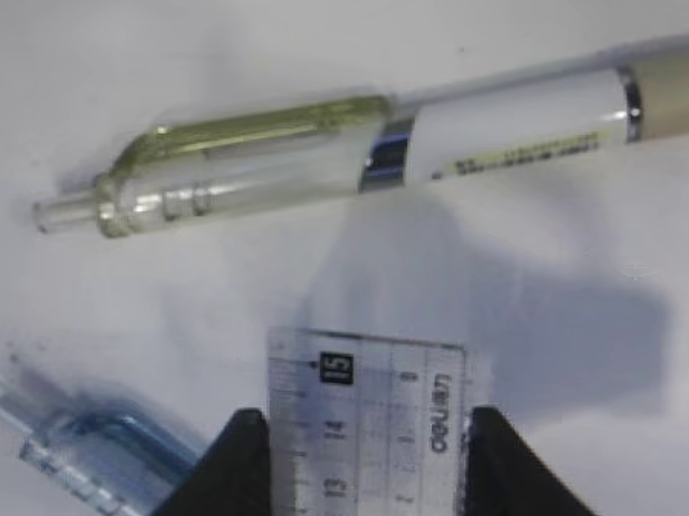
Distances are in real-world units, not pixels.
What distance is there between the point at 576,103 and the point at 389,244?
37 millimetres

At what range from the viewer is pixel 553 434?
0.129m

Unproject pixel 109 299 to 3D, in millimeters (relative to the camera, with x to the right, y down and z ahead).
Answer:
(-41, 7, 133)

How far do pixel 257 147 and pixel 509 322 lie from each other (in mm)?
50

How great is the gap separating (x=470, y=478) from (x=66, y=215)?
7.7cm

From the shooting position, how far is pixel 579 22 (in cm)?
11.5

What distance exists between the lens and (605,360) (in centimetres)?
12.5

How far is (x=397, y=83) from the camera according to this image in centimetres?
12.0

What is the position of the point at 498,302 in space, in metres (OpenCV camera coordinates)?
(0.026, 0.007, 0.125)

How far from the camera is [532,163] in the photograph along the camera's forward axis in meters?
0.120

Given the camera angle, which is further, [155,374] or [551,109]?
[155,374]

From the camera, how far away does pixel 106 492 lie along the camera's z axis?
5.16 inches

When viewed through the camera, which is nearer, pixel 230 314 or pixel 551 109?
pixel 551 109

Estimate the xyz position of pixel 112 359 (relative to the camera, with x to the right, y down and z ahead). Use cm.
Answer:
(-4.1, 1.8, 13.5)

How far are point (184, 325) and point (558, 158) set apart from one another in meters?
0.069

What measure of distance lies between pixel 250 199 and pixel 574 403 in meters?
0.065

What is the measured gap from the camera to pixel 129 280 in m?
0.132

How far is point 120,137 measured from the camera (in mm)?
126

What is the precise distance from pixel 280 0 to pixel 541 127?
45 millimetres

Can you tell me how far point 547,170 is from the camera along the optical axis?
120 mm
